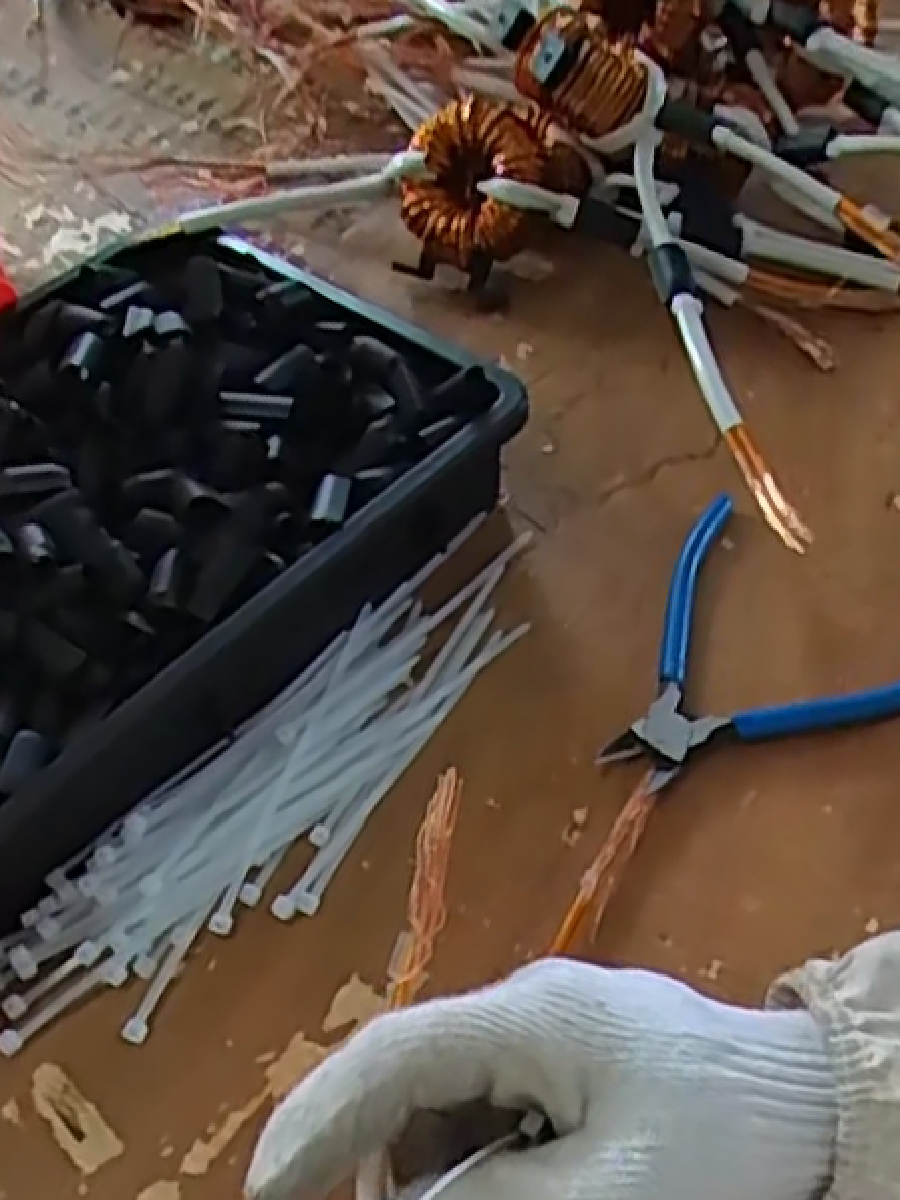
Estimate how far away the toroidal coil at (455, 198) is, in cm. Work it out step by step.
Endpoints: (465, 94), (465, 269)
Actual span ≈ 9.1 cm
Apparent span = 269 - 94 = 175 px
Focal length ≈ 1210 px
Distance = focal length × actual span / apparent span = 1210 × 9.1 / 175 = 62.9 cm
